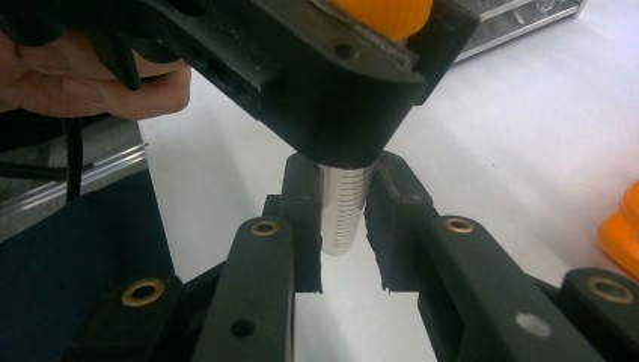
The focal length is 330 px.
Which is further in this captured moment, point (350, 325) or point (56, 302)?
point (56, 302)

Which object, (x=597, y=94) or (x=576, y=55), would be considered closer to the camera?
(x=597, y=94)

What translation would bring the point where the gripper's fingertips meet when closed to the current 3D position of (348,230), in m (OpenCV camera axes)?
(0.001, 0.009, -0.008)

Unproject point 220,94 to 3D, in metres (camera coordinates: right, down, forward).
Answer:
(-0.089, -0.078, 0.297)

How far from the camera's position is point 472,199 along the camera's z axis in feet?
0.667

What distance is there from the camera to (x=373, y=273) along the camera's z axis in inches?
7.22

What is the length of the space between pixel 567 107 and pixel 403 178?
0.228 meters

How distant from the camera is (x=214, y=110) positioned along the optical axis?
0.285 m

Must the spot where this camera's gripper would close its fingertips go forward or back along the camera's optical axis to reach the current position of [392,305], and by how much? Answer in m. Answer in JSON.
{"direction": "forward", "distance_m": 0.060}

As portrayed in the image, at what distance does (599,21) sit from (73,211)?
0.499 m

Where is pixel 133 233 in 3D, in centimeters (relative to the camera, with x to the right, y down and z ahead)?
(-15.1, 4.2, 26.4)

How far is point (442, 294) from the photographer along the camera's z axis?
7.0 centimetres

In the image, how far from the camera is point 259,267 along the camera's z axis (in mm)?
60

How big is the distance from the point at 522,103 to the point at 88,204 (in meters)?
0.371

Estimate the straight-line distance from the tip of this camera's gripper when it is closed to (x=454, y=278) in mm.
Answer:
55

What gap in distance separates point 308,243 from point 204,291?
25 mm

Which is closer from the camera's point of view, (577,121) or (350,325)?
(350,325)

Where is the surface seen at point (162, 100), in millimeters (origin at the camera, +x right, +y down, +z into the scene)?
(-68, -35, 142)

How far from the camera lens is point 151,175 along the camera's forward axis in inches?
9.77

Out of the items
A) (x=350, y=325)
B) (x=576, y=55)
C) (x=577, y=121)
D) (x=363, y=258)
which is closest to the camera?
(x=350, y=325)

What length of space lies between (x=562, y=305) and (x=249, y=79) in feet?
0.224

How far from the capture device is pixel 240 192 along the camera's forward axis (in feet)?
0.751

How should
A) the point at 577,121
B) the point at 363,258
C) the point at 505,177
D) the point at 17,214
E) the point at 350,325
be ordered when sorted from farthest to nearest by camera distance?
the point at 17,214
the point at 577,121
the point at 505,177
the point at 363,258
the point at 350,325

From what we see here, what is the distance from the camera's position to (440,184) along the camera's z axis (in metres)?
0.213

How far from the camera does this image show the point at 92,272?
0.804ft

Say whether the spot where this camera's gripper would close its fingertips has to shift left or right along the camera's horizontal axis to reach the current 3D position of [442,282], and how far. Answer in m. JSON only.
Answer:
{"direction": "right", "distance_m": 0.018}

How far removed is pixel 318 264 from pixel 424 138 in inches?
7.19
